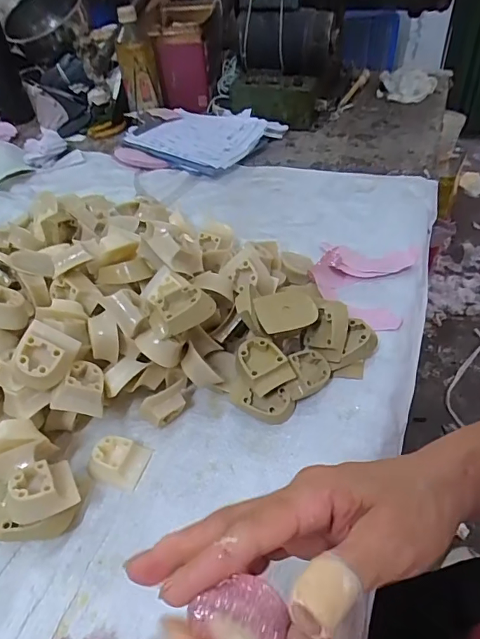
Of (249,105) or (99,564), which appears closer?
(99,564)

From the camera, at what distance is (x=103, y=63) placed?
0.956 m

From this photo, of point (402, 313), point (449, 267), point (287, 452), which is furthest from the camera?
point (449, 267)

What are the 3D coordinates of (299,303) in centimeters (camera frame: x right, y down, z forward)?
(5.5, -1.4, 43.5)

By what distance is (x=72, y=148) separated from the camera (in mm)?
865

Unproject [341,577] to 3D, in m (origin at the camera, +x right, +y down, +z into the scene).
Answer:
(0.042, 0.106, 0.182)

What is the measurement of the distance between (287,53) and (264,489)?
0.720m

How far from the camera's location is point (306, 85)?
0.853 metres

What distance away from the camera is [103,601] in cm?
31.3

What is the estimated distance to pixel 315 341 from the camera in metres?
0.445

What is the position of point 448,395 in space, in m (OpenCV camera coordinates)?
(0.566, 0.210, 1.251)

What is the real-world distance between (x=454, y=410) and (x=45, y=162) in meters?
1.106

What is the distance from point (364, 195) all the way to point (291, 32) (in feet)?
0.961

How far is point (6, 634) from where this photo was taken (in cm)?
30.0

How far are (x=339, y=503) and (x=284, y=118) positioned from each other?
78.3 cm

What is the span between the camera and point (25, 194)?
0.720 m

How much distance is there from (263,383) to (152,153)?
0.531 metres

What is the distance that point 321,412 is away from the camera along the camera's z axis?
0.419 metres

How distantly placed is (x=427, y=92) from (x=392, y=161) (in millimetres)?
301

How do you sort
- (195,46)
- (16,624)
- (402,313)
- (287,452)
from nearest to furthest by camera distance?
(16,624), (287,452), (402,313), (195,46)

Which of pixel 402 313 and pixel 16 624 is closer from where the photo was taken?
pixel 16 624

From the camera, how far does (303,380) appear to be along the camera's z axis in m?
0.410
